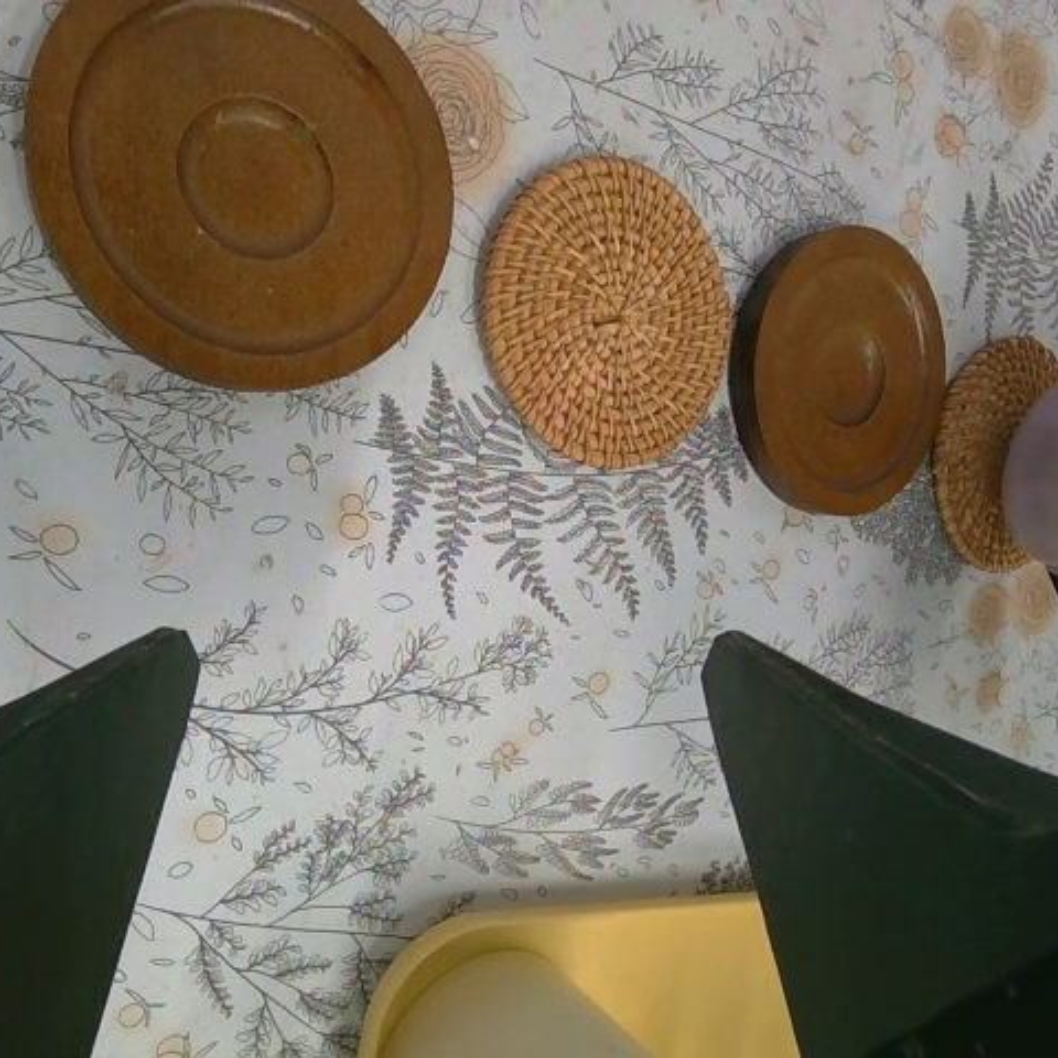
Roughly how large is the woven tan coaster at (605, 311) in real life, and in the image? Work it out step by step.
True span ≈ 9.7 cm
Edges: (596, 465), (614, 157)
Span in pixels = √((614 - 596)² + (465 - 157)²) = 309 px
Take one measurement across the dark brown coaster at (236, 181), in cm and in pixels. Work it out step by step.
True span ≈ 10.7 cm
Edges: (34, 195), (450, 195)
Span in pixels = 450 - 34 = 416 px
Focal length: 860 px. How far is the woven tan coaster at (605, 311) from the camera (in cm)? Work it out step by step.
Distance = focal length · true span / span in pixels = 860 · 9.7 / 309 = 27.0 cm
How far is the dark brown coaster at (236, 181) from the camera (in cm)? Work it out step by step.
Distance = focal length · true span / span in pixels = 860 · 10.7 / 416 = 22.1 cm
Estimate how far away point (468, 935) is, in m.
0.27
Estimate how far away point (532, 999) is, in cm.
26.0
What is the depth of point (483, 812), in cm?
28.0
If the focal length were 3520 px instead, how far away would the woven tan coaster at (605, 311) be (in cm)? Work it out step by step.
Distance = focal length · true span / span in pixels = 3520 · 9.7 / 309 = 110.5 cm
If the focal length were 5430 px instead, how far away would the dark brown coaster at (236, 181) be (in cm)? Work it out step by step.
Distance = focal length · true span / span in pixels = 5430 · 10.7 / 416 = 139.7 cm
